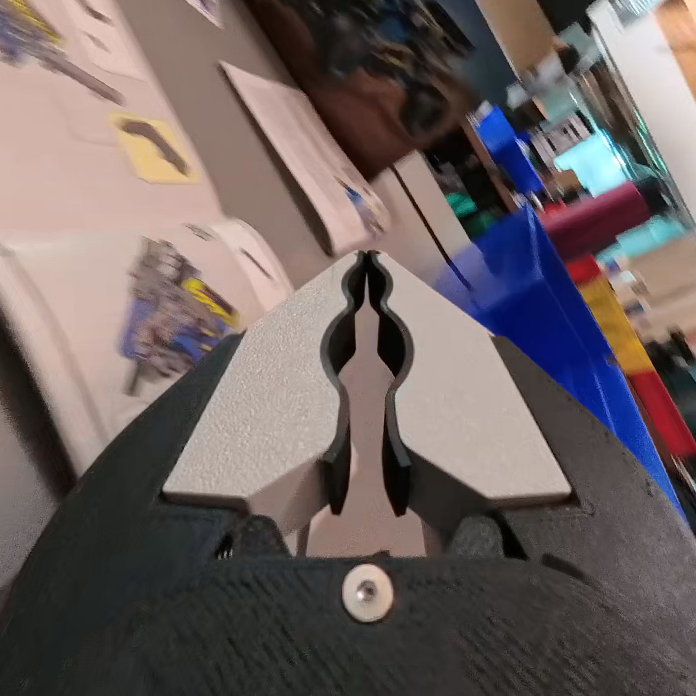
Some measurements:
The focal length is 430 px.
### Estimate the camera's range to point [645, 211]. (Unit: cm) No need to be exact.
43

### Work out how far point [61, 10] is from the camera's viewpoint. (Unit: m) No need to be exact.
0.16

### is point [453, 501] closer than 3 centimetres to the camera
no

